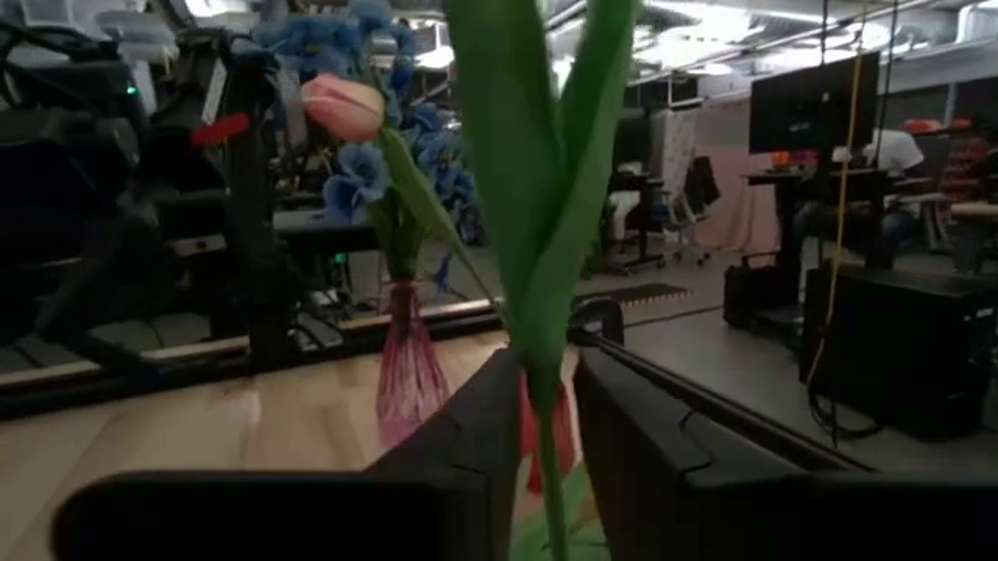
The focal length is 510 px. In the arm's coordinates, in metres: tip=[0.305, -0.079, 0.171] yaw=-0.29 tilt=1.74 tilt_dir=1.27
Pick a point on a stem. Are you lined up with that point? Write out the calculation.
Stem: pixel (545, 409)
Spot straight below the gripper: (552, 367)
Error right in the image ≈ -0.002 m
Error up in the image ≈ 0.000 m
Image right, in the arm's axes = (cos(yaw), sin(yaw)) = (cos(-0.29), sin(-0.29)) = (0.958, -0.286)
Image up, in the arm's axes = (-sin(yaw), cos(yaw)) = (0.286, 0.958)
Move = error right × image right + error up × image up = -0.002 × (0.958, -0.286) + 0.000 × (0.286, 0.958) = (-0.002, 0.001) m
Target = tip + move = (0.305, -0.079) + (-0.002, 0.001) = (0.303, -0.078) m
Length of the move = √((-0.002)² + 0.001²) = 0.002 m
Lined up (within 0.02 m)? 0.002 < 0.02, so yes
